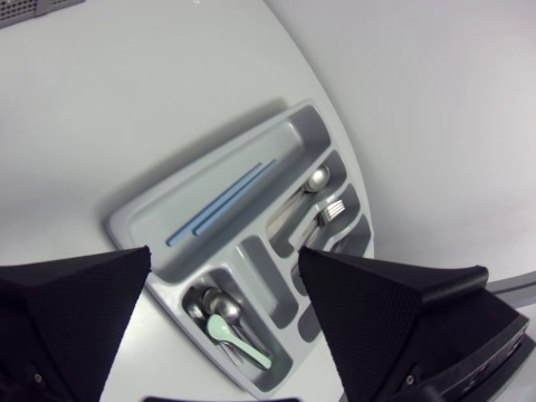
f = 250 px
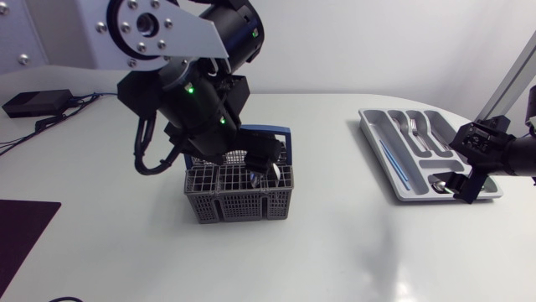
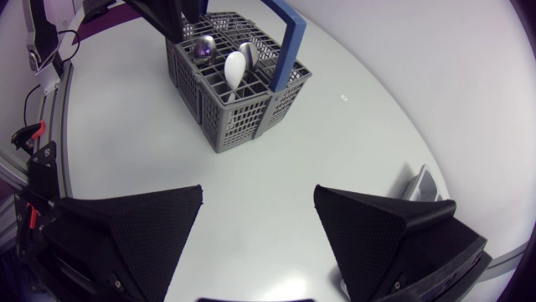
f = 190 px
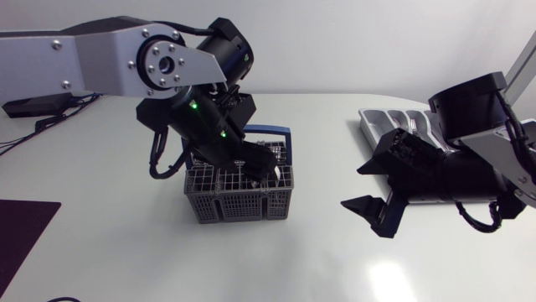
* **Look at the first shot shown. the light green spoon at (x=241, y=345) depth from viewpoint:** 259 mm
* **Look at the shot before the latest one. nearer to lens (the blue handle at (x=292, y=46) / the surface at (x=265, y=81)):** the blue handle at (x=292, y=46)
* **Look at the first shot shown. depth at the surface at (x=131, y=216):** 187 mm
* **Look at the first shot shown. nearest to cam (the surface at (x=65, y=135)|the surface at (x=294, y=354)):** the surface at (x=65, y=135)
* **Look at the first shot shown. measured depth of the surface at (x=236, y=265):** 274 mm
